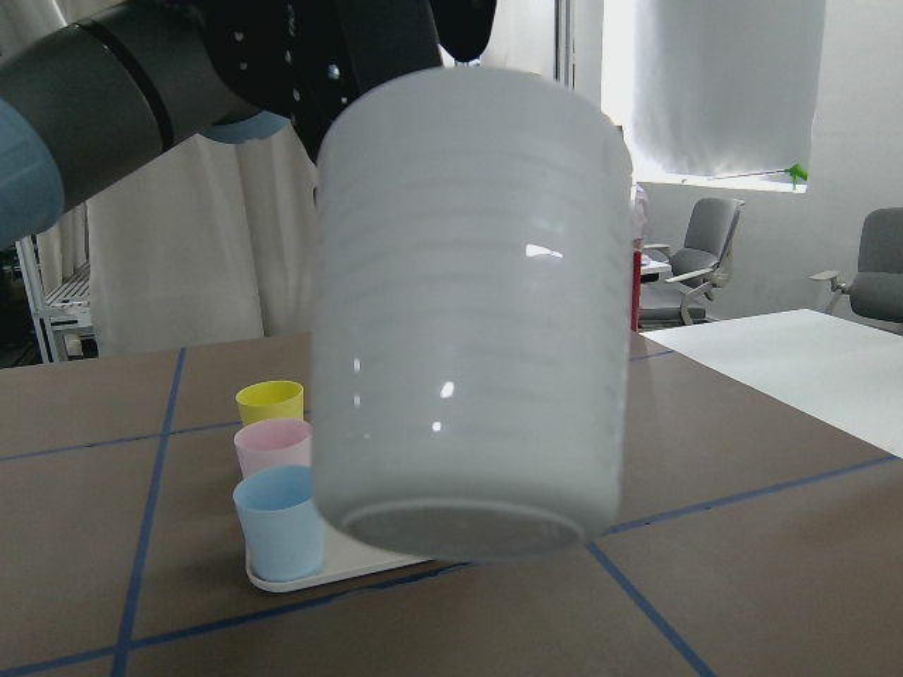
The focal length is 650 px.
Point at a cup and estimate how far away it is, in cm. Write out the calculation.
Position in the image: (280, 521)
Edges: (267, 468), (294, 579)
Span in pixels = √((294 - 267)² + (579 - 468)²) = 114 px
Actual span ≈ 9.9 cm
Depth = focal length × actual span / span in pixels = 650 × 9.9 / 114 = 56.4 cm
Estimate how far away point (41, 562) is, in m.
0.611
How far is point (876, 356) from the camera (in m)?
1.323
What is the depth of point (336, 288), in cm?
14.4
